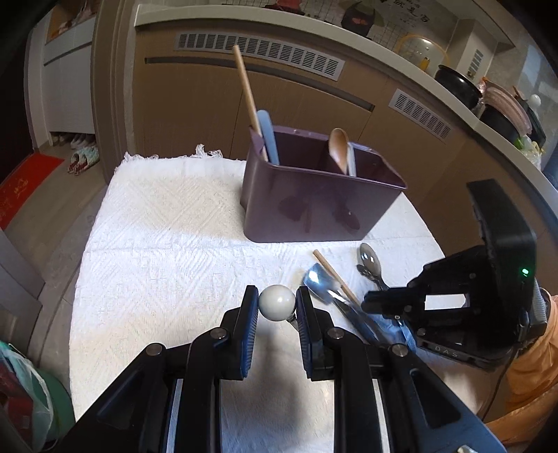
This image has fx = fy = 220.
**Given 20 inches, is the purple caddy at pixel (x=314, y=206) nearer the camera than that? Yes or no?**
Yes

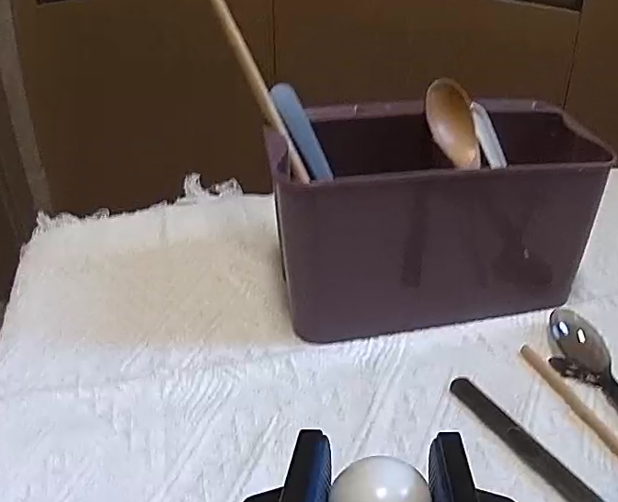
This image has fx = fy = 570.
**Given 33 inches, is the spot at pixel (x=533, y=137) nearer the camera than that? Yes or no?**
Yes

